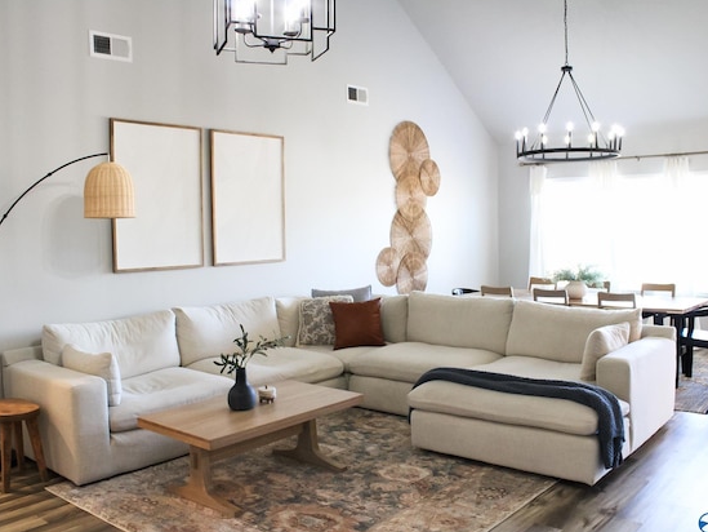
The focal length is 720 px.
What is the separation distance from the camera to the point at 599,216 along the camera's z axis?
8342mm

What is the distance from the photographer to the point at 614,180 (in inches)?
323

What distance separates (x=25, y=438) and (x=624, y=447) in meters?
3.54

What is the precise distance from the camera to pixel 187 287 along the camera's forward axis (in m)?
5.68

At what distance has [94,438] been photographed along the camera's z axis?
3986 mm

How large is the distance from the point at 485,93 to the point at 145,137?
4.40 meters

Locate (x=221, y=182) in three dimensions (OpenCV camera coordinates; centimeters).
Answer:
(-108, -68, 590)

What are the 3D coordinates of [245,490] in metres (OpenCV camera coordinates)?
(-0.58, 1.20, 3.89)

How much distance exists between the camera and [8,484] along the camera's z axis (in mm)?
3978

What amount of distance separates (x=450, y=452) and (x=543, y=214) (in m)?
5.15

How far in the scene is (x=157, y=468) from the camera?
14.0ft

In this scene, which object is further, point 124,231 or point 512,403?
point 124,231

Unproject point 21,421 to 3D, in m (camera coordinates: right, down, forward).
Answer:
(-1.86, 0.87, 4.07)

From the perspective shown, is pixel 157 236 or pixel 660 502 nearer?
pixel 660 502

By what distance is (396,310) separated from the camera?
6.07 meters

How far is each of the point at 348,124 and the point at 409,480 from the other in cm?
398

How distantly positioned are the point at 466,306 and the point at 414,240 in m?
2.18

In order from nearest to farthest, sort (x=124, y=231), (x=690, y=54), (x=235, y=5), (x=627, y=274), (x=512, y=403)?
(x=235, y=5), (x=512, y=403), (x=124, y=231), (x=690, y=54), (x=627, y=274)

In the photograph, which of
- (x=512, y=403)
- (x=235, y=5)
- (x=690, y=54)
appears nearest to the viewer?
(x=235, y=5)

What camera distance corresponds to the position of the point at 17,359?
4.55 metres

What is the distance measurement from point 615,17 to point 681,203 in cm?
228

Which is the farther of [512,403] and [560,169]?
[560,169]

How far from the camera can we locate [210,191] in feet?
19.1
